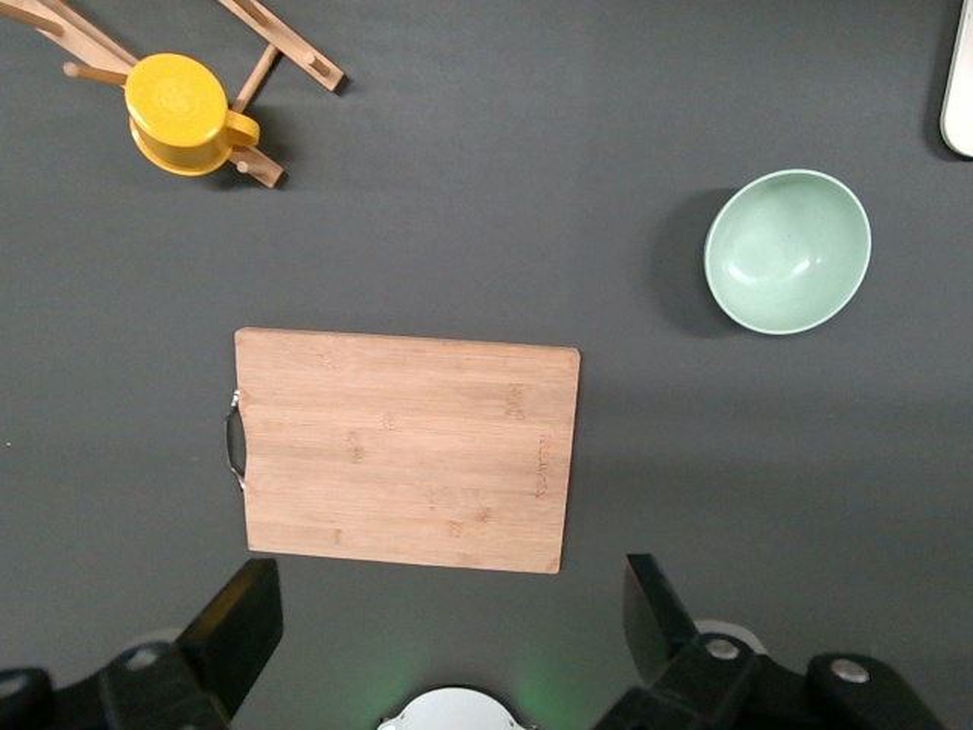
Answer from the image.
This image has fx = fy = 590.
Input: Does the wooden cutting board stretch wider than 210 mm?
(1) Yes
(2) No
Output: 1
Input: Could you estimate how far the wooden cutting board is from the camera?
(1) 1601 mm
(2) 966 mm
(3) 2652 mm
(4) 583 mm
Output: 4
